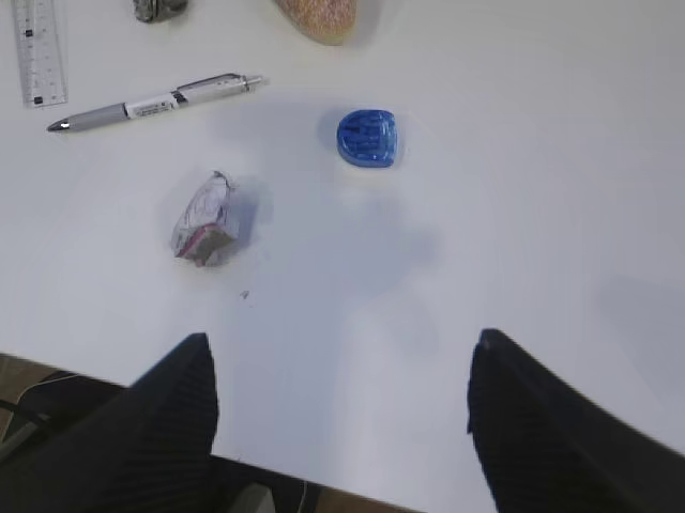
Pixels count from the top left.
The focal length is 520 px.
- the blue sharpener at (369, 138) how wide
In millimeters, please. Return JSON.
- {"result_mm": 40}
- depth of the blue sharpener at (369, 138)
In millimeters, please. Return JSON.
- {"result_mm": 344}
